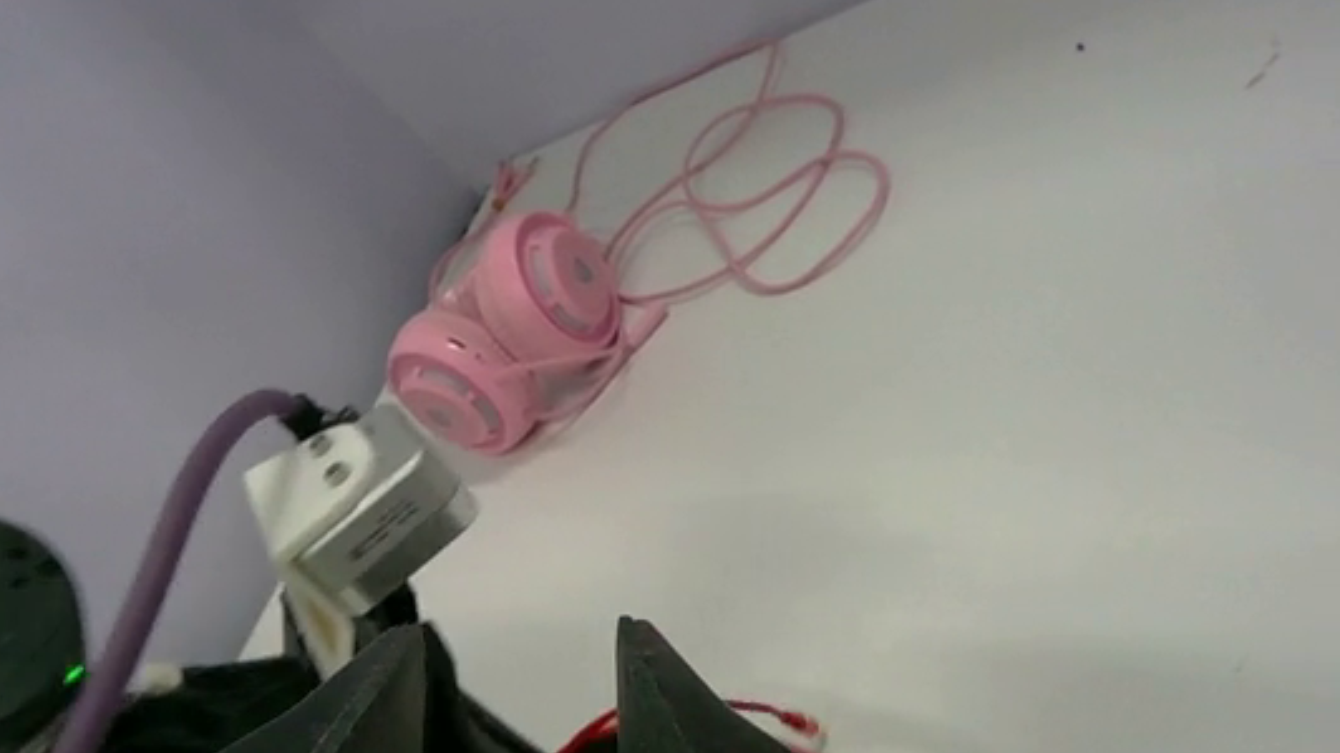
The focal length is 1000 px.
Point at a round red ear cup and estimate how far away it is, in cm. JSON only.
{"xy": [462, 386], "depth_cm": 59.8}
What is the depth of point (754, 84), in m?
0.693
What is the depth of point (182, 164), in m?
0.826
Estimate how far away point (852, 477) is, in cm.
44.2
